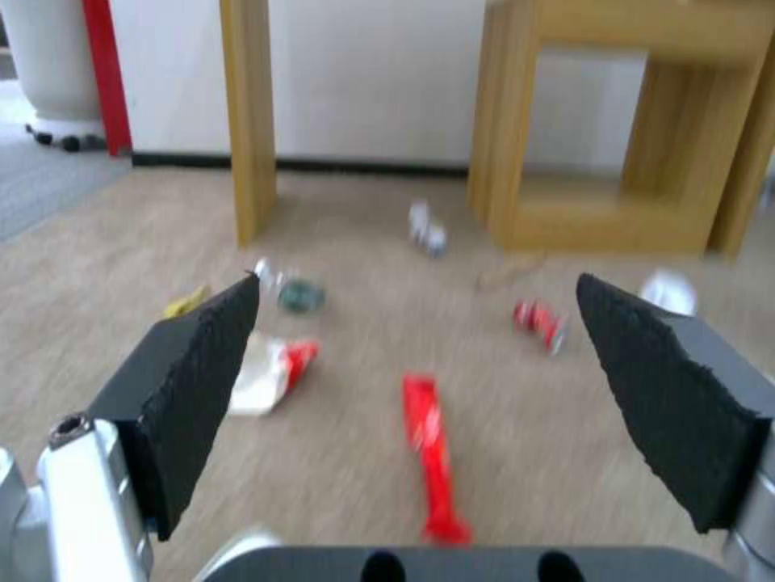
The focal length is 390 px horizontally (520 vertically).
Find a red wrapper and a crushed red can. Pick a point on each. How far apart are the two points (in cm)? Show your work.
Red wrapper: pixel (426, 435), depth ≈ 48.3 cm
Crushed red can: pixel (534, 318), depth ≈ 72.1 cm
Difference across the image ≈ 24.4 cm
Depth difference = 72.1 − 48.3 = 23.8 cm
Total distance = √(difference across the image² + depth difference²) = √(24.4² + 23.8²) = 34.1 cm
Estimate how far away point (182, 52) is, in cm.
135.3
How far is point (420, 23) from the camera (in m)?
1.409
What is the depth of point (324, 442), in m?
0.508
